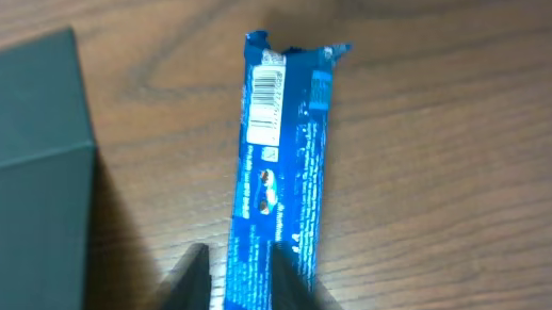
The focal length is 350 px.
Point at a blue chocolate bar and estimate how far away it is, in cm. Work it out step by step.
Position in the image: (289, 77)
Edges: (236, 181), (321, 194)
Size in pixels = √((321 - 236)² + (194 - 181)²) = 86 px
Real size ≈ 4.0 cm
Depth = focal length × real size / size in pixels = 350 × 4.0 / 86 = 16.3 cm
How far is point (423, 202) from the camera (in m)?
0.184
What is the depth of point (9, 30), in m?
0.232
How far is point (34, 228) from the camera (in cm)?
20.7
